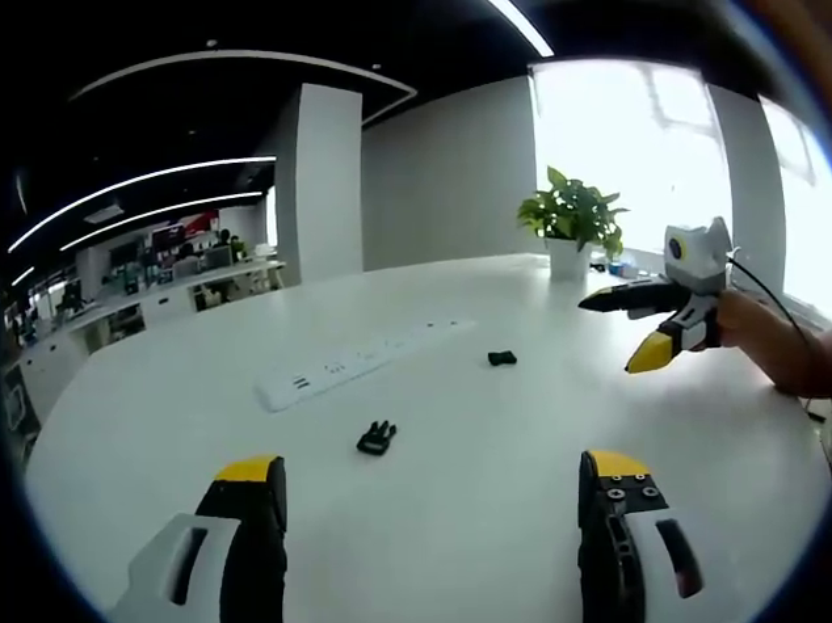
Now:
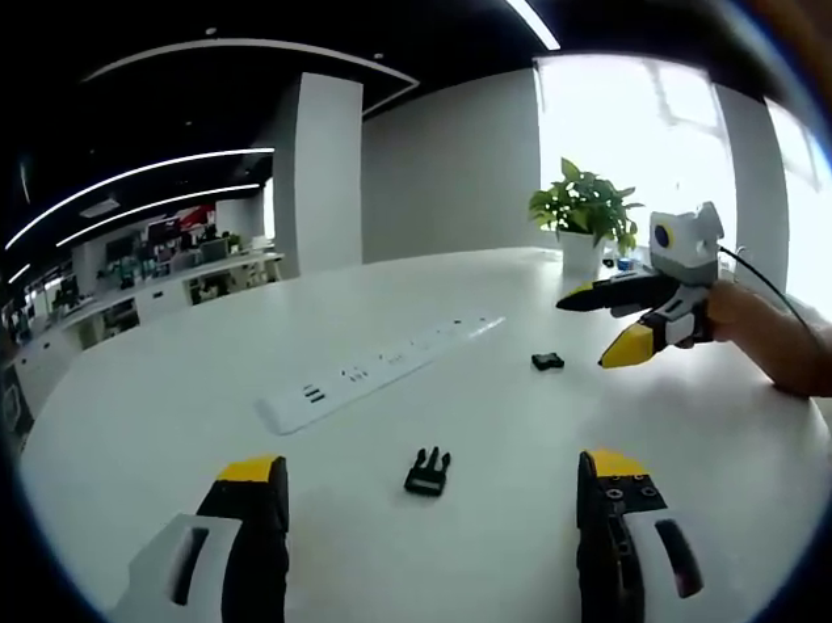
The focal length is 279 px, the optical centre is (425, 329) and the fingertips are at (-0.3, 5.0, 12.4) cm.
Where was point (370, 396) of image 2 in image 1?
[345, 384]
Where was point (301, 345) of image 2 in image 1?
[295, 344]
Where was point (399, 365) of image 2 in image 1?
[373, 360]
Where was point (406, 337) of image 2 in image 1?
[385, 337]
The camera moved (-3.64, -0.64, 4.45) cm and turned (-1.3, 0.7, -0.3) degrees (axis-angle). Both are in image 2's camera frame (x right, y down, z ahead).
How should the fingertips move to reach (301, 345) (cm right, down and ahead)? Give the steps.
Same point in image 1: (295, 344)
Lens distortion: too large to triangulate
Depth: about 29.4 cm
Right of the camera: about -14.2 cm
Down from the camera: about 1.9 cm
From the fingertips = (right, down, depth) - fingertips = (-14.2, 1.9, 29.4) - (-0.3, 5.0, 12.4) = (-13.9, -3.1, 17.0) cm
Between the fingers? no
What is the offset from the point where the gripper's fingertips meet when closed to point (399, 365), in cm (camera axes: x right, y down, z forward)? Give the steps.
Same point in image 1: (373, 360)
Lens distortion: small
Without the rotation = (373, 360) rotated by (1.3, -0.7, 0.3) degrees = (369, 353)
Parallax in x = 369 - 399 = -30 px
Pixels from centre = 369 - 425 = -56 px
Depth = (focal length * move right - pixels from centre * move ahead) / parallax = (279 * (-3.64) - (-56) * 4.45) / (-30) = (-1015.56 - (-249.2)) / (-30) = -766.36 / (-30) = 25.5 cm
Right of the camera = (x - centre x) * depth / focal length = (399 - 425) * 25.5 / 279 = -2.4 cm
Down from the camera = (y - centre y) * depth / focal length = (365 - 329) * 25.5 / 279 = 3.3 cm
From the fingertips = (right, down, depth) - fingertips = (-2.4, 3.3, 25.5) - (-0.3, 5.0, 12.4) = (-2.1, -1.7, 13.1) cm
Between the fingers? no
